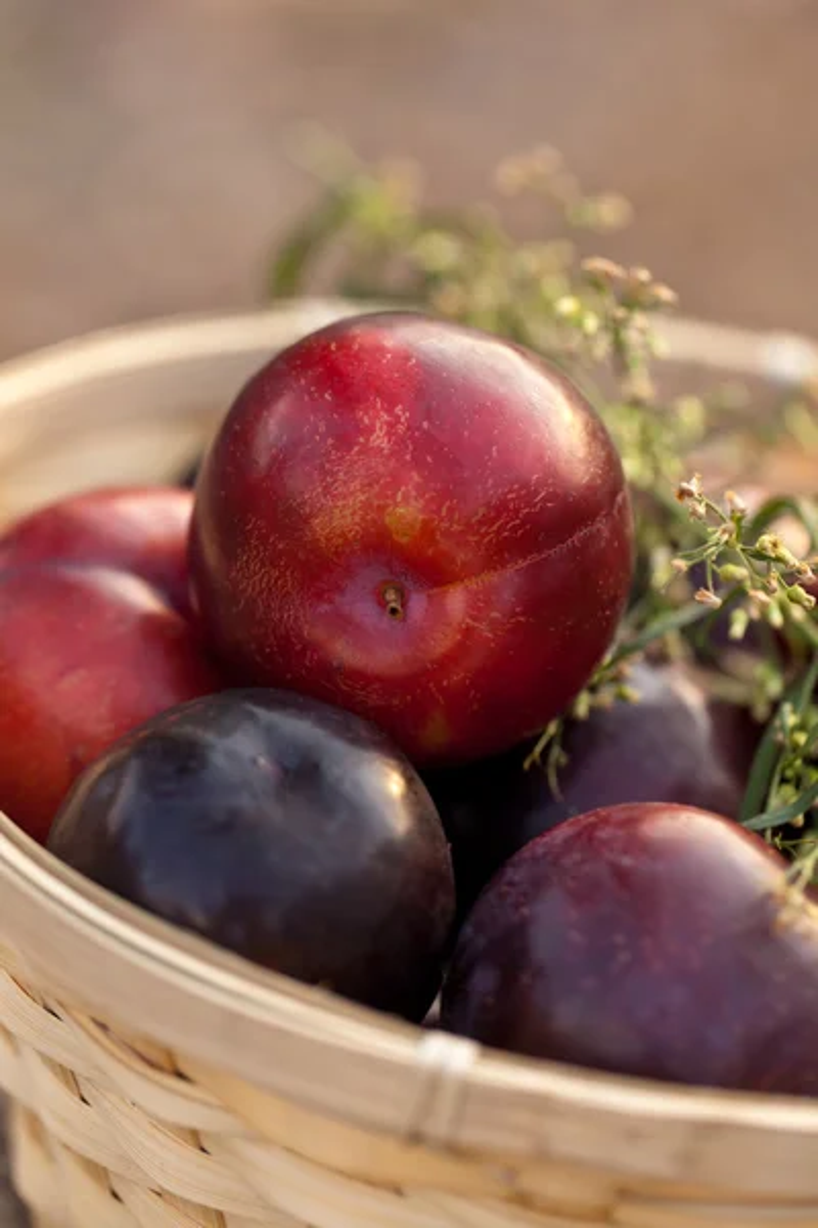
**Question:** Tell me how wide the green leaf at (x=661, y=629) is.
**Answer:** 0.3 centimetres

**Question:** The dark purple plum at (x=275, y=842), length end to end?
a. 1.3 centimetres b. 2.5 centimetres c. 5.0 centimetres d. 0.7 centimetres
**Answer:** c

**Question:** To pick up the plum at (x=412, y=535), how wide is it across?
a. 9.8 centimetres b. 2.5 centimetres c. 4.0 centimetres d. 6.2 centimetres
**Answer:** d

**Question:** Give me the depth of the plum at (x=412, y=535).
a. 108.6 centimetres b. 72.7 centimetres c. 48.6 centimetres d. 32.6 centimetres
**Answer:** d

**Question:** So how far away from us is the green leaf at (x=661, y=629) in this picture?
a. 16.4 centimetres b. 35.8 centimetres c. 7.5 centimetres d. 3.4 centimetres
**Answer:** b

